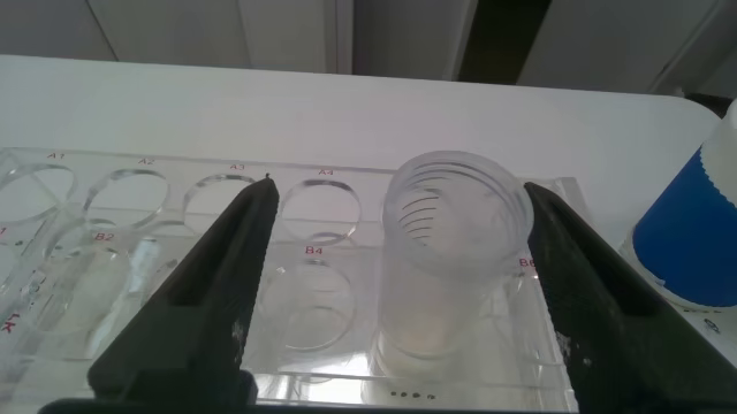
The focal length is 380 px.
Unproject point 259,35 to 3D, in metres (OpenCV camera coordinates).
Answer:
(-0.269, -0.446, 0.943)

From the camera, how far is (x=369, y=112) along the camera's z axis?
0.275m

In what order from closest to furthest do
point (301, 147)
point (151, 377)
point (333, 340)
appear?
point (151, 377) → point (333, 340) → point (301, 147)

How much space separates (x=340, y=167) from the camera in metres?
0.241

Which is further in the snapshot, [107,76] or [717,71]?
[717,71]

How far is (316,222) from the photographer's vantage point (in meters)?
0.206

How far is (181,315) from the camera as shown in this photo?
0.240ft

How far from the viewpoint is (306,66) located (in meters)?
0.840

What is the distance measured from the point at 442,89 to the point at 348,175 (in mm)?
121

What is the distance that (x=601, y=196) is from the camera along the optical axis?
23.9cm

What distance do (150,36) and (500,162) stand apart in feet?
3.728

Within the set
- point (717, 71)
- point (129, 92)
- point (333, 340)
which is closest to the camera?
point (333, 340)

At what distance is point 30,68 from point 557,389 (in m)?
0.406

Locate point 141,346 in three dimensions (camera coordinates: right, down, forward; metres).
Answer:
(-0.040, 0.024, 0.066)

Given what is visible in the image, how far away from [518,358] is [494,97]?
202 millimetres

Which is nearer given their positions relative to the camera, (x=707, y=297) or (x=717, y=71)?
(x=707, y=297)

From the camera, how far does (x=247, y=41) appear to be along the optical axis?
101.5 centimetres

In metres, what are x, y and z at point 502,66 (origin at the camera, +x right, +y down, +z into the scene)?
(0.493, -0.523, 1.342)

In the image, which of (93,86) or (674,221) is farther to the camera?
(93,86)

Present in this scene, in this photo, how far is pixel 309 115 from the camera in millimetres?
269

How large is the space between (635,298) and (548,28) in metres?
1.307

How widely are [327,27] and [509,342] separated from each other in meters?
0.700

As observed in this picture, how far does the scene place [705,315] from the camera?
193mm
